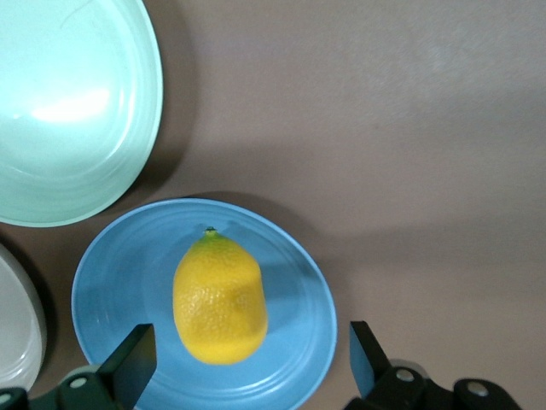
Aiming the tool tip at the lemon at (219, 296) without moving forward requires 2.0 cm left and 0.7 cm up.
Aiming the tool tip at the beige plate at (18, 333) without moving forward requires 20.6 cm left and 6.1 cm down.
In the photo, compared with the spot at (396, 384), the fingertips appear higher.
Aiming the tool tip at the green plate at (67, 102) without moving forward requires 13.1 cm left and 12.3 cm up.
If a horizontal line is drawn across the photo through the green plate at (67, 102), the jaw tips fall below it.
